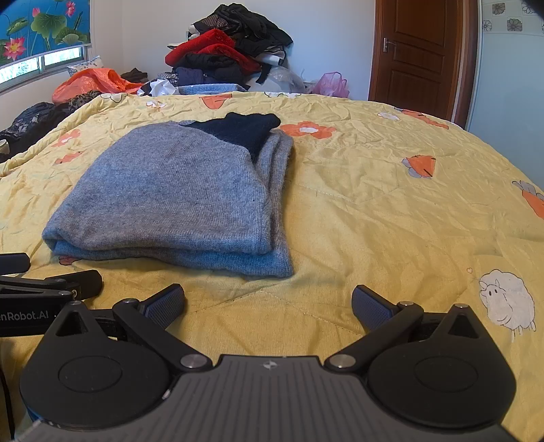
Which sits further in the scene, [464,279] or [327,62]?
[327,62]

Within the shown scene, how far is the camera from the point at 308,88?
1.871 meters

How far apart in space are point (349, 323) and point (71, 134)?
28.72 inches

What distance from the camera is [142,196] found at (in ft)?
0.635

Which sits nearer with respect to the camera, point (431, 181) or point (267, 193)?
point (267, 193)

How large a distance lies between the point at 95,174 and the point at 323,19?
7.925 feet

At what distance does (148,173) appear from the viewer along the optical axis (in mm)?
201

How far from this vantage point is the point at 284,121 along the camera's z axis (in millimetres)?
446

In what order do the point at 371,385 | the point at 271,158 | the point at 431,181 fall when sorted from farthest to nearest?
1. the point at 431,181
2. the point at 271,158
3. the point at 371,385

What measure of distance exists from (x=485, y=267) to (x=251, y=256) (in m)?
0.193

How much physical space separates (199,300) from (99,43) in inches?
118.46

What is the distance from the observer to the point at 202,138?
26.0cm

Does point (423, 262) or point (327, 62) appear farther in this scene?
point (327, 62)

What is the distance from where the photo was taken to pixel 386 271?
0.523 ft

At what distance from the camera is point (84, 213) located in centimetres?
17.5

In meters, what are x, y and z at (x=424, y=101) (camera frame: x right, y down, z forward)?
(1.503, -1.216, 1.878)

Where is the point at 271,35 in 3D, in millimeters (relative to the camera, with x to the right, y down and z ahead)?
(18, -1640, 1707)

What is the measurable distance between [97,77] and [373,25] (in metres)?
2.222

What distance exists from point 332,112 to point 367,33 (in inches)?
79.61

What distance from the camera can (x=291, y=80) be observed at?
1.705 meters

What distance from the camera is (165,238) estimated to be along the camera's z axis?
0.152 meters

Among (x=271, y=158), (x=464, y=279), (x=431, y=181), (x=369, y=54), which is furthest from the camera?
(x=369, y=54)

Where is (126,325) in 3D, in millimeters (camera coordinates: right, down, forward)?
(-45, 31, 67)
